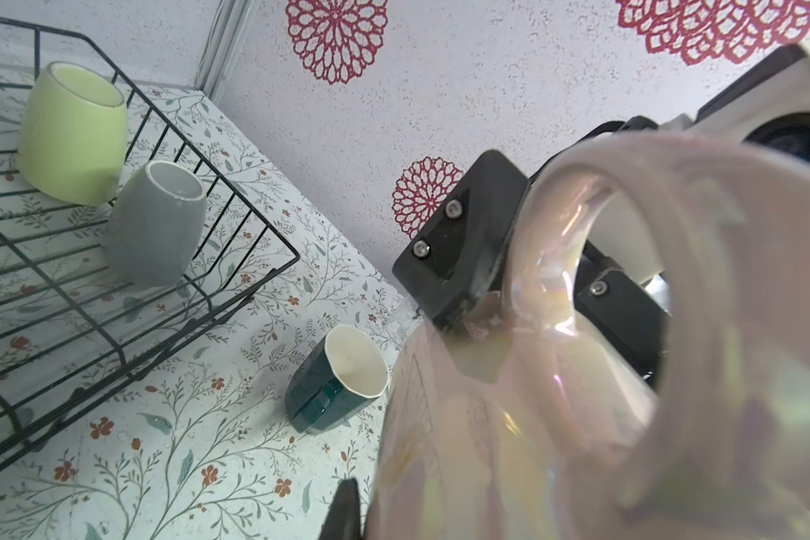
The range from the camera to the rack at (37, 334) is 0.29 m.
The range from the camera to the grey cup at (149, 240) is 0.33 m.
